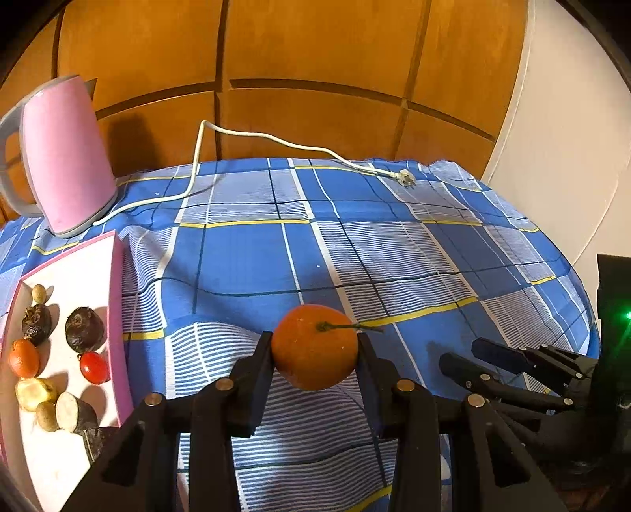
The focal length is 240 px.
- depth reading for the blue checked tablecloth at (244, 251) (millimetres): 250
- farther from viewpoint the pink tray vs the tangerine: pink tray
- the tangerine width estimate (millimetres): 39
